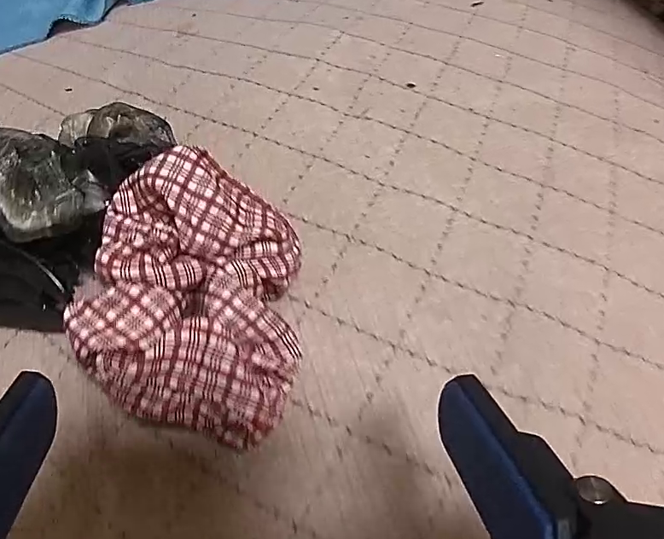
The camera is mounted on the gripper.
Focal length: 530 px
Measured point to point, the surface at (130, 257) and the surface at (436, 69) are 20.2 centimetres apart.
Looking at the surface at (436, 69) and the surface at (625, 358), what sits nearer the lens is the surface at (625, 358).
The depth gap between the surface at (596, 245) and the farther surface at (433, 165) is 3.3 centimetres.
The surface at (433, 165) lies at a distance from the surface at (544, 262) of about 6.7 centimetres.
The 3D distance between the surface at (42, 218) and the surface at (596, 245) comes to 20.9 centimetres.
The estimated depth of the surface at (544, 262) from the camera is 19.0 centimetres.
